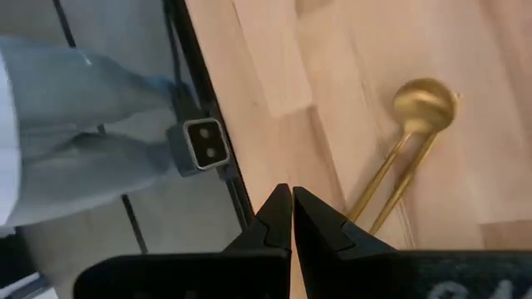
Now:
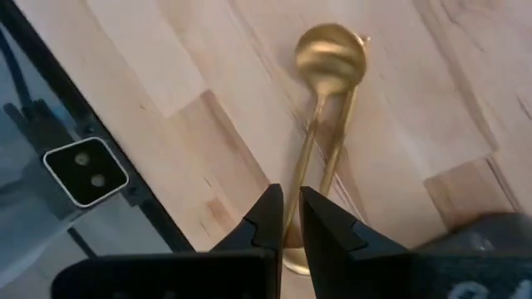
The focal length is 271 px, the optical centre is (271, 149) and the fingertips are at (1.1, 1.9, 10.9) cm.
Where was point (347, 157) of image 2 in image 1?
[415, 187]
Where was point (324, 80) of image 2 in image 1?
[413, 120]
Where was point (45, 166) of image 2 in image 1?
[183, 131]
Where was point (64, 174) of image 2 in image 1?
[193, 140]
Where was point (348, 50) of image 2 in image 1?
[442, 102]
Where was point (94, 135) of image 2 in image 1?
[214, 118]
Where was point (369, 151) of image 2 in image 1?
[435, 187]
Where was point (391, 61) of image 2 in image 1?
[476, 120]
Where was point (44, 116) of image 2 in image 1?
[186, 95]
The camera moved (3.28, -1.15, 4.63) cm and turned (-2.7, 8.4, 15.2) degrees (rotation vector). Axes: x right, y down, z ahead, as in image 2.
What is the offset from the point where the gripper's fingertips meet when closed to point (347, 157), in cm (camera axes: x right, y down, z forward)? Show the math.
Same point in image 1: (415, 187)
Lens distortion: small, but the point shifts too little to triangulate reliably
Estimated depth ≈ 17.2 cm
Right of the camera = (x - centre x) * depth / focal length = (347 - 271) * 17.2 / 271 = 4.8 cm
Down from the camera = (y - centre y) * depth / focal length = (157 - 149) * 17.2 / 271 = 0.5 cm
From the fingertips = (right, down, depth) - fingertips = (4.8, 0.5, 17.2) - (1.1, 1.9, 10.9) = (3.7, -1.4, 6.3) cm
Would the fingertips close on that exact spot? no
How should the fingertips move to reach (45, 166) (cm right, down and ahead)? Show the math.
Same point in image 1: (183, 131)
Lens distortion: small
With the camera's turn undone = (183, 131) rotated by (2.7, -8.4, -15.2) degrees = (133, 147)
Disparity in x = 133 - 45 = 88 px
Pixels from centre = 133 - 271 = -138 px
Depth = (focal length * move right - pixels from centre * move ahead) / disparity = (271 * 3.28 - (-138) * 4.63) / 88 = (888.88 - (-638.94)) / 88 = 1527.82 / 88 = 17.4 cm
Right of the camera ≈ -14.8 cm
Down from the camera ≈ 1.1 cm
From the fingertips = (right, down, depth) - fingertips = (-14.8, 1.1, 17.4) - (1.1, 1.9, 10.9) = (-15.9, -0.8, 6.5) cm
Would the fingertips close on that exact spot? no
